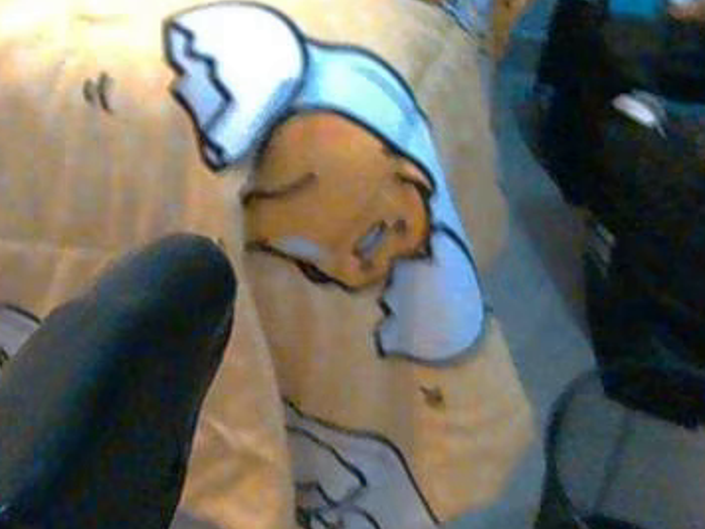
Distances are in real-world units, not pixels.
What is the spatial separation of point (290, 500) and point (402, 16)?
0.381 metres

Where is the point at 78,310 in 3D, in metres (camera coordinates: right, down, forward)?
(-0.027, 0.004, 0.083)

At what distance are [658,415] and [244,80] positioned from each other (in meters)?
0.754

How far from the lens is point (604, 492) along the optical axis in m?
0.912

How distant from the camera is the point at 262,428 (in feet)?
1.991

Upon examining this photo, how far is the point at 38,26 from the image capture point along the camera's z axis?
1.718 ft

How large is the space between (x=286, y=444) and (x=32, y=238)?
0.233m

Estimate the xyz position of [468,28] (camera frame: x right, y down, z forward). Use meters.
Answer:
(0.105, -0.213, 0.712)

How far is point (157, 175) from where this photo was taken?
1.702 feet

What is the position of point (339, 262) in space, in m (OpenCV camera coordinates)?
(-0.008, -0.002, 0.546)

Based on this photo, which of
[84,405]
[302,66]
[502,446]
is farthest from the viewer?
[502,446]

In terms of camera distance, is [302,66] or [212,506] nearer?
[302,66]

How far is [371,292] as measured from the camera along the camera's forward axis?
56.2cm

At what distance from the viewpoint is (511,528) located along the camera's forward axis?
0.947 m

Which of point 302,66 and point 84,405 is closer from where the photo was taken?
point 84,405

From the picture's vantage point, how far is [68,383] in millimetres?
71

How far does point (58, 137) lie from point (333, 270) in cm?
19.5

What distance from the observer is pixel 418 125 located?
1.784 ft

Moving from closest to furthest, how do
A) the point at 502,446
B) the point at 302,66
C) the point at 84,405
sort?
1. the point at 84,405
2. the point at 302,66
3. the point at 502,446

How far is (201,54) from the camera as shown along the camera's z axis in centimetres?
51.0

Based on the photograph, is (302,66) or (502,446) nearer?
(302,66)

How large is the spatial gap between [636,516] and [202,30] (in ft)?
2.370

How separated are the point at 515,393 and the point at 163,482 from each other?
56.8 centimetres
